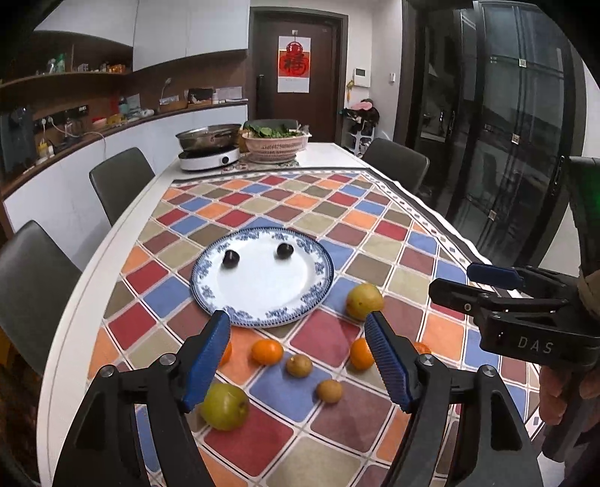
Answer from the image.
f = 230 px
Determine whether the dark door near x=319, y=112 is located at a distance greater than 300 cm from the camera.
nope

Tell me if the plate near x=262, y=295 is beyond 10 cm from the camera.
yep

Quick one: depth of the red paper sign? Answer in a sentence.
Its depth is about 174.9 cm.

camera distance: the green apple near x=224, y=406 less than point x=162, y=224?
yep

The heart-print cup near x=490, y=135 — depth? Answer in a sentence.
I can't tell, because I don't see any heart-print cup.

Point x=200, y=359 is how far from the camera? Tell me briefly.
Maybe 7.8 cm.

